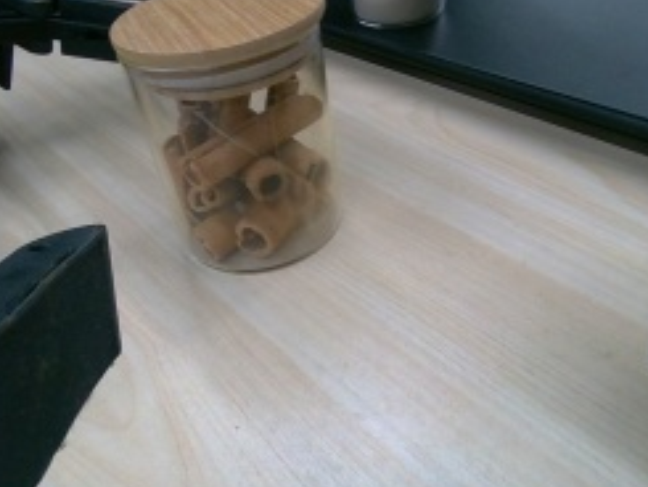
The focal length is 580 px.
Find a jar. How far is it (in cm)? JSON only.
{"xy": [242, 128], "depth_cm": 18.3}
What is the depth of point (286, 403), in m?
0.161
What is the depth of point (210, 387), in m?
0.169
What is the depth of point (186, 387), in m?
0.170
